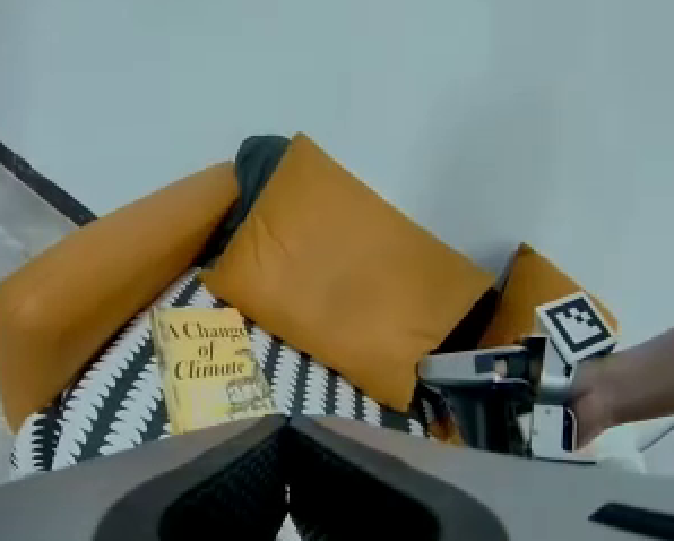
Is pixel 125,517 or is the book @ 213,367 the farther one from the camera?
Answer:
the book @ 213,367
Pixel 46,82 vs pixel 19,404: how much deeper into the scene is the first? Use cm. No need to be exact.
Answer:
~27 cm
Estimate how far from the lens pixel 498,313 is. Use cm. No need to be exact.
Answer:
~74 cm
